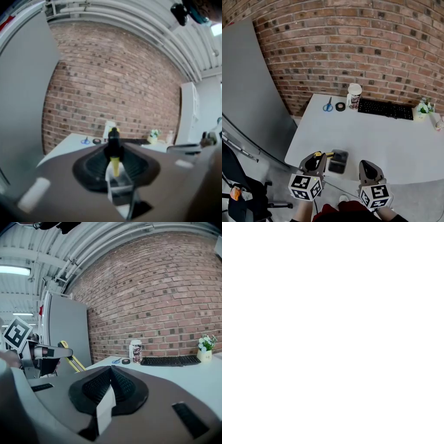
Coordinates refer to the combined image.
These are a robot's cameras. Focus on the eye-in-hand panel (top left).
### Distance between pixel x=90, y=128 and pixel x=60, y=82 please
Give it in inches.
roughly 21.9 inches

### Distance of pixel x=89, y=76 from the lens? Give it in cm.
Close to 58.7 centimeters.

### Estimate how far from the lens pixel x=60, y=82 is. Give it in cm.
52.5 centimeters, roughly.

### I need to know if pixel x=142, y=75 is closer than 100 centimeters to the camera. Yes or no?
yes

